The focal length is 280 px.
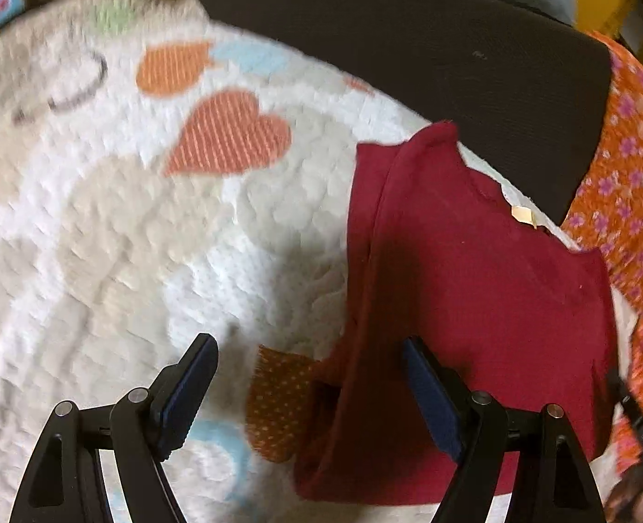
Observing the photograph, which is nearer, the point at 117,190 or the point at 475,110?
the point at 117,190

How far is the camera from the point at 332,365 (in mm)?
137

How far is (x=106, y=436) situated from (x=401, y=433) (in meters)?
0.126

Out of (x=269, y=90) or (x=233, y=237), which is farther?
(x=269, y=90)

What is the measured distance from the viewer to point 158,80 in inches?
7.10

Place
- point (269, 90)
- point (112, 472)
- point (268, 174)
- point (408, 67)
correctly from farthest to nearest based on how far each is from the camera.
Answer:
point (408, 67), point (269, 90), point (268, 174), point (112, 472)

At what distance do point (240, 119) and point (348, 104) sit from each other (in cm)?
10.5

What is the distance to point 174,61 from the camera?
194mm

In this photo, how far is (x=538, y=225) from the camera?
10.16 inches

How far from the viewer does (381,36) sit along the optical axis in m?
0.247

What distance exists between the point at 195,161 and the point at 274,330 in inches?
4.75

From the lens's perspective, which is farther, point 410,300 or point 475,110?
point 475,110

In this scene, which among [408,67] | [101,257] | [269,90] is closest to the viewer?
[101,257]

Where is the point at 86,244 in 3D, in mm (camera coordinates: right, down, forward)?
(-138, -11, 126)

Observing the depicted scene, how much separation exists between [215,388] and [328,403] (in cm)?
5.9

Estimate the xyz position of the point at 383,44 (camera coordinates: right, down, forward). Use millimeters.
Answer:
(74, -250, 253)

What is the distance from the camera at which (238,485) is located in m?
0.111

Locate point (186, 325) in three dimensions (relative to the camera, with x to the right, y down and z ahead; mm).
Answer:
(-70, 33, 135)

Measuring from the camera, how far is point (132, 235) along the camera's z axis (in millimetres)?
139

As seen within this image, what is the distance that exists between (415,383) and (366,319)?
0.038 metres

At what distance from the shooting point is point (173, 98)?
0.179 meters

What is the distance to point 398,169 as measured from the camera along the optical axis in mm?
164

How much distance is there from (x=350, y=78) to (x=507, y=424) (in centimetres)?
32.8
